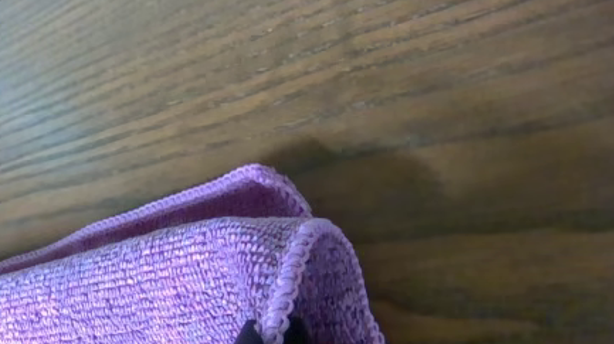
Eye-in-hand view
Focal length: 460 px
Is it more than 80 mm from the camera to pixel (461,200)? yes
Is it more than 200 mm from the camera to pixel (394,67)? no
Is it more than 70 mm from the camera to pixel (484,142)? yes
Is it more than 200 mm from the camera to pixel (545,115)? no
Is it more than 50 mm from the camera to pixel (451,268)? yes
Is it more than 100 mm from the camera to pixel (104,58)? yes
